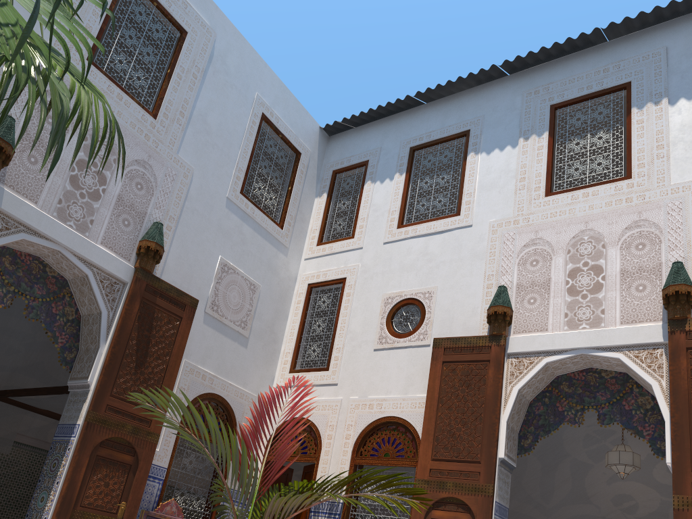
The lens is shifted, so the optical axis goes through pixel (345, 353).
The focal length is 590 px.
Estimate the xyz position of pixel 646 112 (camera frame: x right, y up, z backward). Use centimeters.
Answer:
(234, 187, -460)

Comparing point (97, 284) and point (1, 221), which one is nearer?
point (1, 221)

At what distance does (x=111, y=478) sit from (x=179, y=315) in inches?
52.5

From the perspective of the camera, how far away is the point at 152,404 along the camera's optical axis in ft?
13.2

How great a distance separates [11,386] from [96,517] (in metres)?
3.14

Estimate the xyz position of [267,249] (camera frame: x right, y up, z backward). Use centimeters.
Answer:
(-76, 101, -577)

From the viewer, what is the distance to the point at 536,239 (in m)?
4.70

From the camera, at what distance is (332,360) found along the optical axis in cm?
539

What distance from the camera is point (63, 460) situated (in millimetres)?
3969

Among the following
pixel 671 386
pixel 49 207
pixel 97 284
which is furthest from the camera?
pixel 97 284

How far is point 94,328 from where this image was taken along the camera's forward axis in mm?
4281

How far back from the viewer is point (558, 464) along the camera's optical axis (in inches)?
244

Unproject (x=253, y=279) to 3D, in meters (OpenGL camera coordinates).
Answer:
(-0.87, 0.69, -5.57)

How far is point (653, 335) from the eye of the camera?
3.90 m

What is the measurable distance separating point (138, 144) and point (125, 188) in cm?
40

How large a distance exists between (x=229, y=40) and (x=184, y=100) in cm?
97

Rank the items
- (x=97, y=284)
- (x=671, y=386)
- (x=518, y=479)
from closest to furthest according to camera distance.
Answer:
(x=671, y=386), (x=97, y=284), (x=518, y=479)

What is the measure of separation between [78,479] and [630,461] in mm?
4267

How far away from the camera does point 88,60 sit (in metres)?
2.19

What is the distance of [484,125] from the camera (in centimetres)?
551

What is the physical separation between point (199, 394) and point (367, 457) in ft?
4.88

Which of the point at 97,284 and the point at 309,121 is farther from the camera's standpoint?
the point at 309,121

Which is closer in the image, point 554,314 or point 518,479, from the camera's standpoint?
point 554,314
